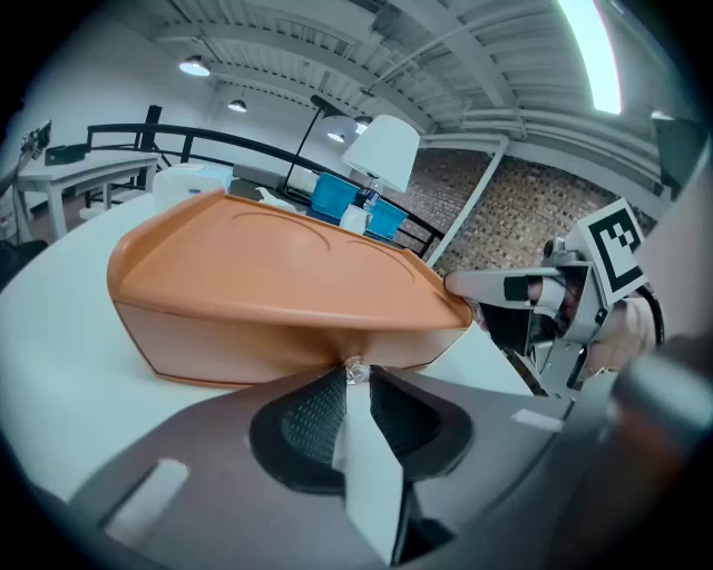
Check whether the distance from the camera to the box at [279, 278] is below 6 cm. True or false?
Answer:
False.
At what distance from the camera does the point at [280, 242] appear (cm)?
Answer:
10.8 cm.
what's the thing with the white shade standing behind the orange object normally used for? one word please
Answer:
lighting
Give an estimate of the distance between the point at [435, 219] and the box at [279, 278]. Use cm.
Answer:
289.7 cm.
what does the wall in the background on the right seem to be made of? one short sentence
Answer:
it seems to be made of bricks.
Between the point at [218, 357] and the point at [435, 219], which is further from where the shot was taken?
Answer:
The point at [435, 219].
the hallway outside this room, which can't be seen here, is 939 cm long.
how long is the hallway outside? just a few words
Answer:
939 cm long
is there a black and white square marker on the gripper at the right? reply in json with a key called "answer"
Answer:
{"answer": "yes"}
